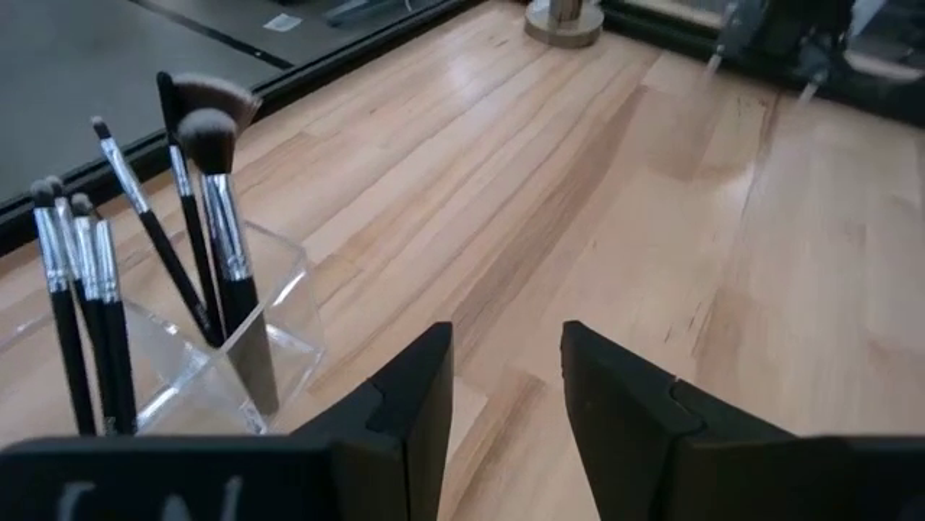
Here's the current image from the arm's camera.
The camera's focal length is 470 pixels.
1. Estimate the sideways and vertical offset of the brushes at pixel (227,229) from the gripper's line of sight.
That's 115 millimeters to the left and 0 millimeters up.
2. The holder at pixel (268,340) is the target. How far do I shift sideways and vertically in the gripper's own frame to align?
To center the holder at pixel (268,340) on the tool axis, the gripper moves 101 millimeters to the left and 51 millimeters down.
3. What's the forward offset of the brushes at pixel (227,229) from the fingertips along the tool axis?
100 millimeters forward.
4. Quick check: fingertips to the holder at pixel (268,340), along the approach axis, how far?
93 millimeters ahead.
